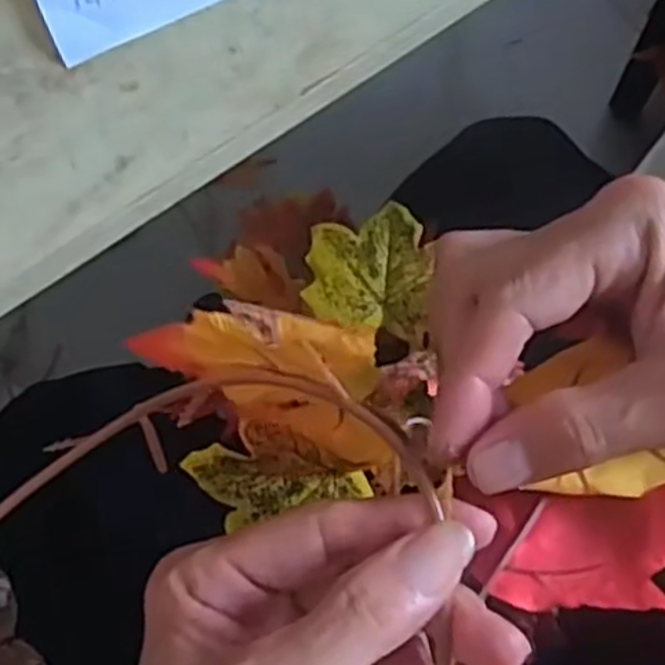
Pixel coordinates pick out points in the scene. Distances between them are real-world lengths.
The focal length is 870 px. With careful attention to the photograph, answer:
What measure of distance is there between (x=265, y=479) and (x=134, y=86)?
0.178 metres

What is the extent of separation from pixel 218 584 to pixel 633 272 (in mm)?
138

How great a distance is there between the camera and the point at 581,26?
1102 mm

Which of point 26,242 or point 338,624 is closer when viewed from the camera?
point 338,624

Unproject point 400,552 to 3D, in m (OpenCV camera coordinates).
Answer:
(0.017, 0.055, 0.227)

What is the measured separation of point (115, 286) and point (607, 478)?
906 millimetres

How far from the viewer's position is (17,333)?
3.557ft

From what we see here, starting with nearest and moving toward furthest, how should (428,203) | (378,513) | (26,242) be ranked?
1. (378,513)
2. (26,242)
3. (428,203)

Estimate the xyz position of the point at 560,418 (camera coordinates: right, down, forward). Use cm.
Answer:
(5.8, 2.2, 22.3)

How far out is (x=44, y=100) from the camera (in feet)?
0.916

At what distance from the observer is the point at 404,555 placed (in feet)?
0.742

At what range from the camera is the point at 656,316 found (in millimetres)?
228

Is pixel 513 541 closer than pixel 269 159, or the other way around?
pixel 513 541

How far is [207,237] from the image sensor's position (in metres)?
1.085

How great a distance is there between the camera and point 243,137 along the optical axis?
0.892 feet

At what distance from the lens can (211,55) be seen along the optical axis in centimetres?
27.5

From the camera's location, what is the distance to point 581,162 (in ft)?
1.856

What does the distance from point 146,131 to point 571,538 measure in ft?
0.586

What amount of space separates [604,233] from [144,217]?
0.459 feet

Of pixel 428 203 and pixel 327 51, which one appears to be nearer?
pixel 327 51

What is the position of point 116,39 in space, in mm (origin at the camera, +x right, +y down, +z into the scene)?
(-71, -96, 281)

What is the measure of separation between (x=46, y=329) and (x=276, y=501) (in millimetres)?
775

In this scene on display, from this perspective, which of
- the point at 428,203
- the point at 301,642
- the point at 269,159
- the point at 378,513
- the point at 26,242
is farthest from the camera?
the point at 269,159
